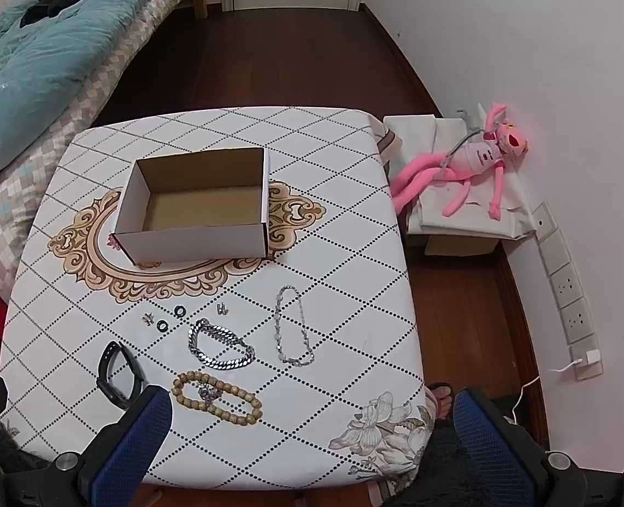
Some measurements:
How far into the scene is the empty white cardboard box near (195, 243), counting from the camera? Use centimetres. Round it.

It's 37 cm away.

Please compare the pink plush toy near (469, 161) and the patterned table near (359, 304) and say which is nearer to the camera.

Going with the patterned table.

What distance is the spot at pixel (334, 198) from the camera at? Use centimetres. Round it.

46 cm.

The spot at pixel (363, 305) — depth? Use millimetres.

It's about 384 mm away.

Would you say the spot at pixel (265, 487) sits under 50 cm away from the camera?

Yes

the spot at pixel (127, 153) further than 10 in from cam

Yes

